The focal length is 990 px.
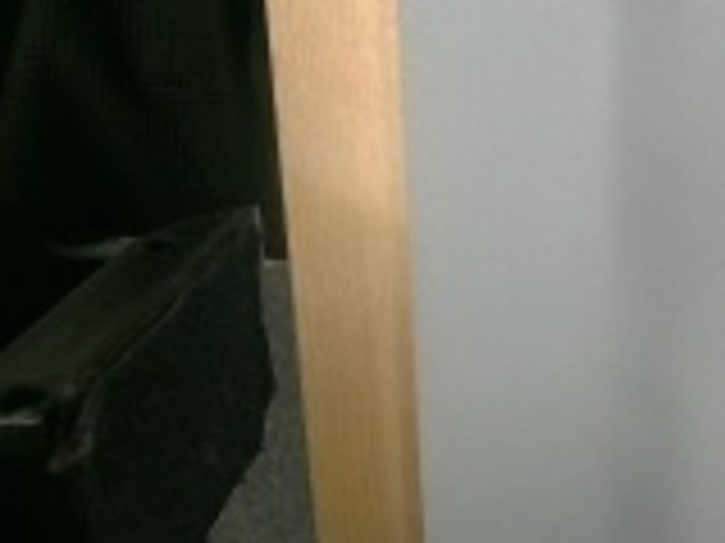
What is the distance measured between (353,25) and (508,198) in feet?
0.153

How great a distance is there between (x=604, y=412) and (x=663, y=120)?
0.205 feet

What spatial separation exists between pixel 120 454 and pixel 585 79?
0.133 m

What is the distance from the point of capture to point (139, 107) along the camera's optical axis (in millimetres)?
281

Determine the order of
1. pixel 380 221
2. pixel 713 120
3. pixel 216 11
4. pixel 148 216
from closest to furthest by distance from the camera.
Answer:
pixel 713 120 → pixel 380 221 → pixel 216 11 → pixel 148 216

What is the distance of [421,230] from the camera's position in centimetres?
20.4

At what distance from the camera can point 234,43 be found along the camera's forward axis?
26.7 centimetres

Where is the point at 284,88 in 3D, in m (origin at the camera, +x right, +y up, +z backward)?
(-0.015, 0.038, -0.212)

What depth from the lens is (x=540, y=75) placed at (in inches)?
7.34

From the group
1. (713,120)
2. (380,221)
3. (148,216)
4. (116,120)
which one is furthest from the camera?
(148,216)

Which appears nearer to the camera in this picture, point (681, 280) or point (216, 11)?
point (681, 280)

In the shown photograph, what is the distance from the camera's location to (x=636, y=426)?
202mm

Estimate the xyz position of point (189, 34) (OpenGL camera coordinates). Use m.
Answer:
(-0.044, 0.062, -0.269)

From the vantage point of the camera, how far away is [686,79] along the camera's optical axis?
0.583ft

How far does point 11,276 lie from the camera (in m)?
0.340

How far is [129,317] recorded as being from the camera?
0.081 metres

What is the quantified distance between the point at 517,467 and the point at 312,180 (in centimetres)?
7.5

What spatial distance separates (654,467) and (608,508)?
14 mm

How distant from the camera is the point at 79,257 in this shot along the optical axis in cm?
34.2

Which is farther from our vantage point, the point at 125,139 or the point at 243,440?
the point at 125,139

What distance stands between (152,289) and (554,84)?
0.120 meters

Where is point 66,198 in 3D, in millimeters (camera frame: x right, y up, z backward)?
(-84, 22, -308)

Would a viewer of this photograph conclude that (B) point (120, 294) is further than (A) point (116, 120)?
No
